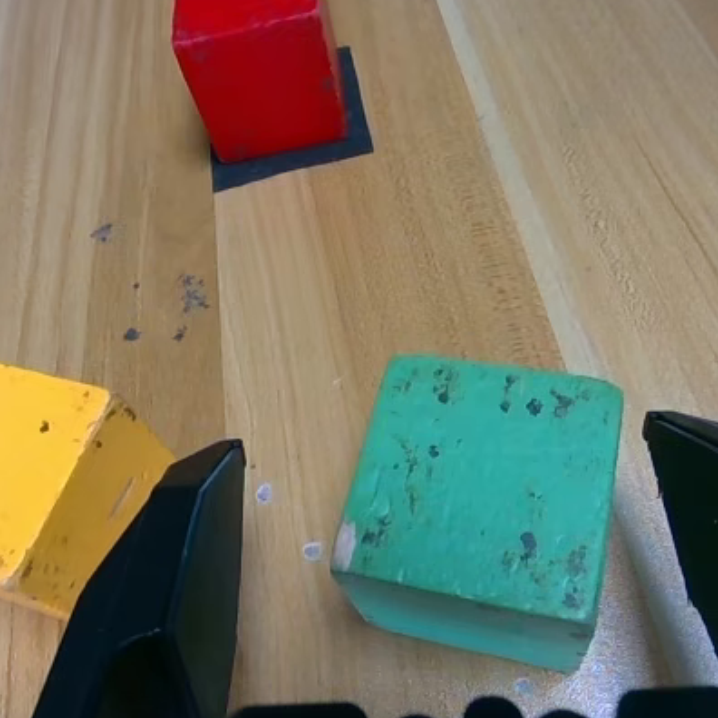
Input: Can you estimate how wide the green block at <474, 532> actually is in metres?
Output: approximately 0.038 m
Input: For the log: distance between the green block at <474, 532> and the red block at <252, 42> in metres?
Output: approximately 0.146 m
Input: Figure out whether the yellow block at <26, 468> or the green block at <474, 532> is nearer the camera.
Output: the green block
